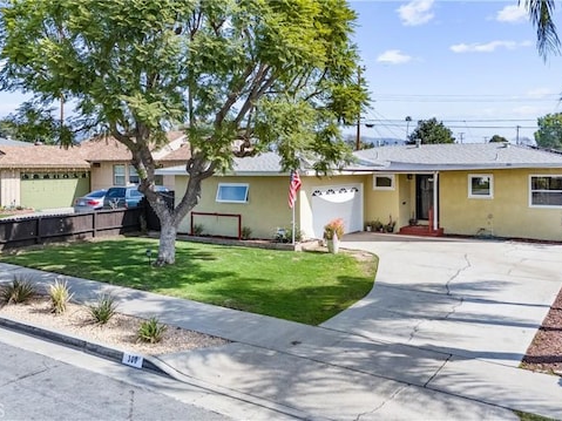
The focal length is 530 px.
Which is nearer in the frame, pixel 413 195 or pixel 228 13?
pixel 228 13

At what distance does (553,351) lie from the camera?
7.93 meters

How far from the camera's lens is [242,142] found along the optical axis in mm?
14237

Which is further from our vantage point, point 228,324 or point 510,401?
point 228,324

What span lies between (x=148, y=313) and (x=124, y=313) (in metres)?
0.43

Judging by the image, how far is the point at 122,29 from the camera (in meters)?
10.3

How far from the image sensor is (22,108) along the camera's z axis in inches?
499

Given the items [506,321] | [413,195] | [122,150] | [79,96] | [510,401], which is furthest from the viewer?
[122,150]

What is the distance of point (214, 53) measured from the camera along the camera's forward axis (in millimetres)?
10672

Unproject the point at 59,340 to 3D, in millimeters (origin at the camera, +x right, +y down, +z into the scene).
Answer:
(-3517, 2065, 8449)

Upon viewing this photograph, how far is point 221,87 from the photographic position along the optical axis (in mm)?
11751

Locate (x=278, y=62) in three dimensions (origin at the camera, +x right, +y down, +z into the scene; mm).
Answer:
(-49, -3068, 11086)

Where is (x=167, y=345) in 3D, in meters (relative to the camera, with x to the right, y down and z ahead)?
(-1.73, 2.05, 8.09)

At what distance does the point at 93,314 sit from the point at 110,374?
2247mm

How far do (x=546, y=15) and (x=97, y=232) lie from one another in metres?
15.5

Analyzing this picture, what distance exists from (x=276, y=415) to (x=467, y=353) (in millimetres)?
3325

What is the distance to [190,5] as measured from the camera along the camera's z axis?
35.2 feet

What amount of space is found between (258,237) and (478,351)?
452 inches

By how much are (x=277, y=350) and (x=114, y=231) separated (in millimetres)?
13386

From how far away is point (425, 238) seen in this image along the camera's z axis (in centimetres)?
1972

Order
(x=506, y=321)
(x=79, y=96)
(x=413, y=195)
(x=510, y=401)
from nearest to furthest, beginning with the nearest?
1. (x=510, y=401)
2. (x=506, y=321)
3. (x=79, y=96)
4. (x=413, y=195)

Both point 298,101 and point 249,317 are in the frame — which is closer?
point 249,317

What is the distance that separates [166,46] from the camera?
1062cm
